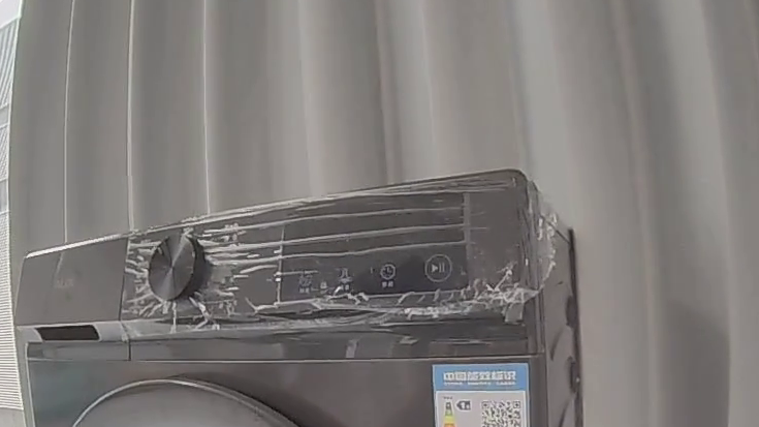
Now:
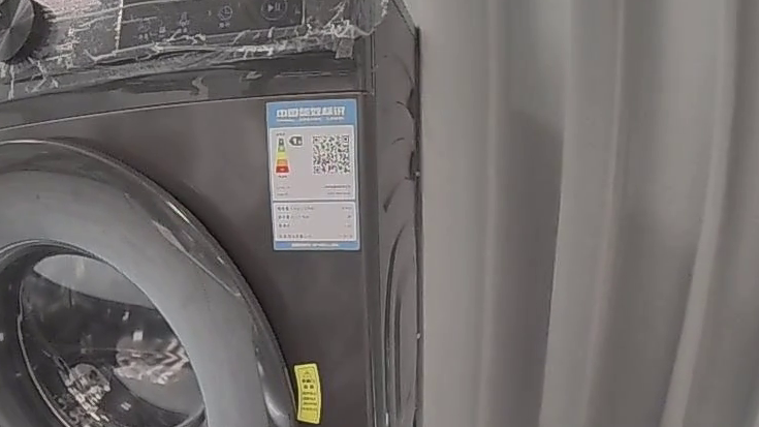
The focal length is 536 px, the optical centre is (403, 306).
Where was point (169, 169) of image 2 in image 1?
[332, 423]
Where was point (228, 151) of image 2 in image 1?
[393, 412]
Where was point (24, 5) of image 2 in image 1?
[185, 243]
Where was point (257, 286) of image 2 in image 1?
out of view
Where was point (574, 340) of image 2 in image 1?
out of view
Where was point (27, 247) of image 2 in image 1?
out of view
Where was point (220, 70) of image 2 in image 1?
[384, 331]
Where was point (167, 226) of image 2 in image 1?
out of view
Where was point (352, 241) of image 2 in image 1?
out of view
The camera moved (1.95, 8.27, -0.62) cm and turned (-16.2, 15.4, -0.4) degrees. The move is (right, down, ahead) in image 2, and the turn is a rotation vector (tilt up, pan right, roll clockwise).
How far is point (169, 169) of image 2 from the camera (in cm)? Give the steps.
Match in image 1: (332, 423)
Lens distortion: too large to triangulate
Depth by eye ~ 39.1 cm
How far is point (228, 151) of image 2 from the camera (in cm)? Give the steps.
Match in image 1: (393, 412)
Lens distortion: too large to triangulate
Depth by eye ~ 38.1 cm
